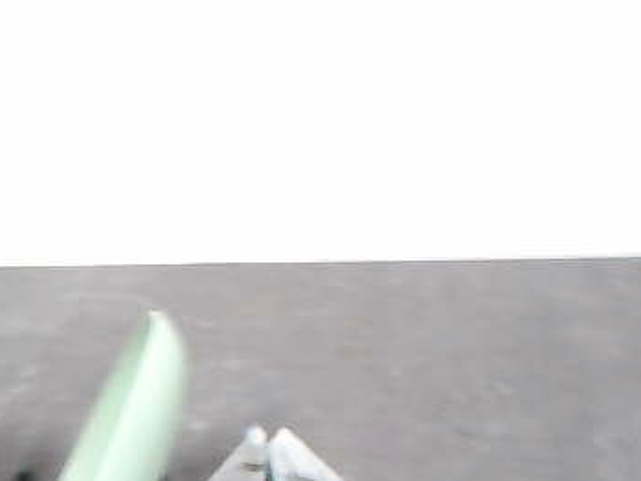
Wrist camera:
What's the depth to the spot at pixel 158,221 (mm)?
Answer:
The distance between the lens and the spot at pixel 158,221 is 812 millimeters.
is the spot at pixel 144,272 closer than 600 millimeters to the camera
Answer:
No
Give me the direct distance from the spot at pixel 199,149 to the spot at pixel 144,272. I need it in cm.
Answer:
Going straight from the spot at pixel 199,149 to the spot at pixel 144,272 covers 13.4 centimeters.
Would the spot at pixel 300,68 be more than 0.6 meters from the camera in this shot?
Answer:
Yes
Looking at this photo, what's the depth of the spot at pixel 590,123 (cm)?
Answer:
The z-distance from the camera to the spot at pixel 590,123 is 77.7 centimeters.
